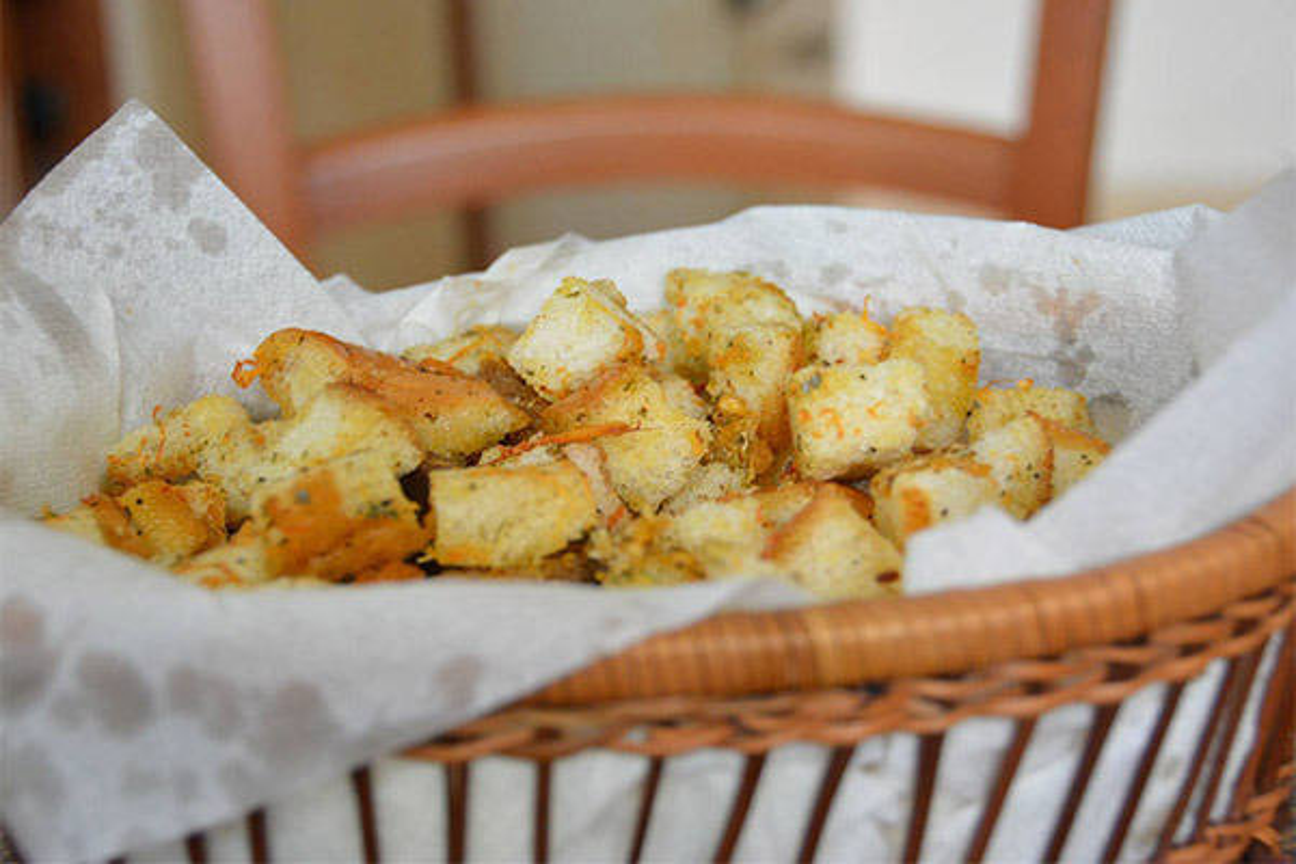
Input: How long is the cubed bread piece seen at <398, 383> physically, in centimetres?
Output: around 4.7 centimetres
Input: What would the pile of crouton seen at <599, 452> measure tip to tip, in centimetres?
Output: Best guess, 17.4 centimetres.
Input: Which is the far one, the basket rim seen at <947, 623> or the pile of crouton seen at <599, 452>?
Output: Probably the pile of crouton.
